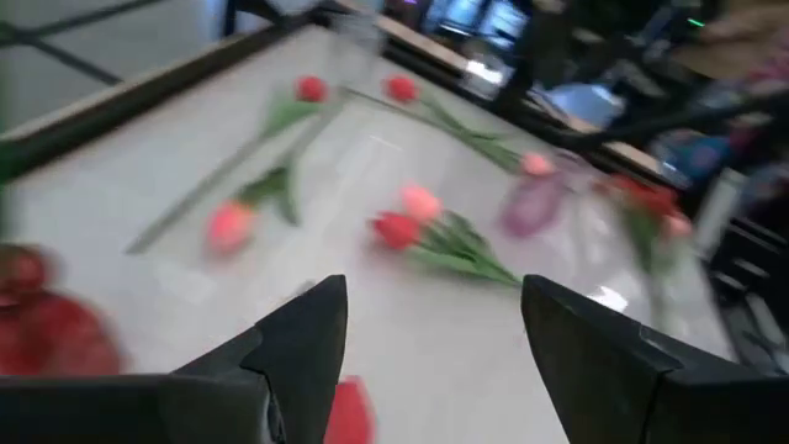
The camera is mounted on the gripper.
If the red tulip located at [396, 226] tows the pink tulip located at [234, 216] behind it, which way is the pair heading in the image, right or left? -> Right.
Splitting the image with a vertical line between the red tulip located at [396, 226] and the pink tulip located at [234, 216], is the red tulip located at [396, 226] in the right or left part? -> Right.
